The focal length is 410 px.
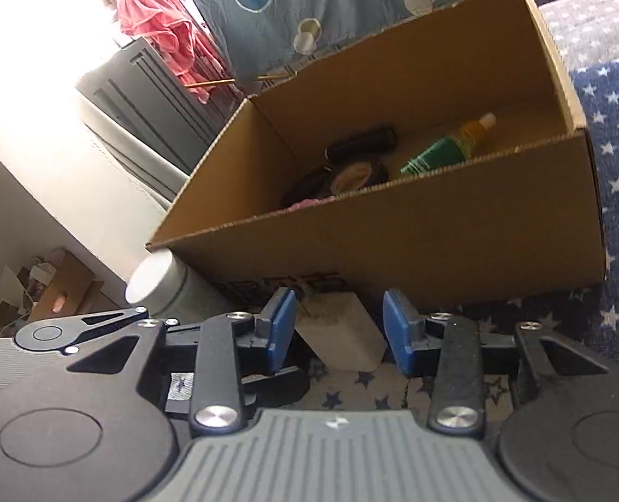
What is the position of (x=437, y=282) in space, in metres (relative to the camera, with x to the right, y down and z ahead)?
(0.079, 0.020, 0.243)

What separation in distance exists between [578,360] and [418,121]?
1.246ft

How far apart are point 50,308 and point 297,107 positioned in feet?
3.539

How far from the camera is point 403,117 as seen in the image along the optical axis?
0.413 m

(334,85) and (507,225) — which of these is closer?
(507,225)

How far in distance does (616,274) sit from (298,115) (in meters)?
0.369

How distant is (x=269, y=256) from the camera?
0.882 ft

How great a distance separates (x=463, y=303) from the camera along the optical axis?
0.256 meters

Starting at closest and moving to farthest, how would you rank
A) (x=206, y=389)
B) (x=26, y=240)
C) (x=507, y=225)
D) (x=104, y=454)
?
(x=104, y=454) → (x=206, y=389) → (x=507, y=225) → (x=26, y=240)

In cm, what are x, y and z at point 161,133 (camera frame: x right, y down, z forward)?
(-61.1, -46.9, 155.1)

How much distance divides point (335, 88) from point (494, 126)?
0.564 feet

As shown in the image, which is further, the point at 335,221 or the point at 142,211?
the point at 142,211

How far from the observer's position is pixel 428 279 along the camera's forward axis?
0.243 m

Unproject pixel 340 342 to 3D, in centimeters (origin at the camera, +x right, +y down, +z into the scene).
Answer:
(1.9, 5.9, 25.6)

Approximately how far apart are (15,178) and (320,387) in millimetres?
1093

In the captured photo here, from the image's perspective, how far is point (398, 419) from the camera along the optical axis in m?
0.063

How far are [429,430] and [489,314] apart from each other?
0.206 metres

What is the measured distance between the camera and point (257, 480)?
0.167ft

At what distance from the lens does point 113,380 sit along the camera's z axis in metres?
0.071

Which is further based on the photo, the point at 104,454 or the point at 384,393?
the point at 384,393

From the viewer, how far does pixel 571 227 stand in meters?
0.175

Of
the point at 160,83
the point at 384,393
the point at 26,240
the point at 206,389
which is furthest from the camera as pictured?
the point at 160,83

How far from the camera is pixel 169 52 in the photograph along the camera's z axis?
6.960 feet
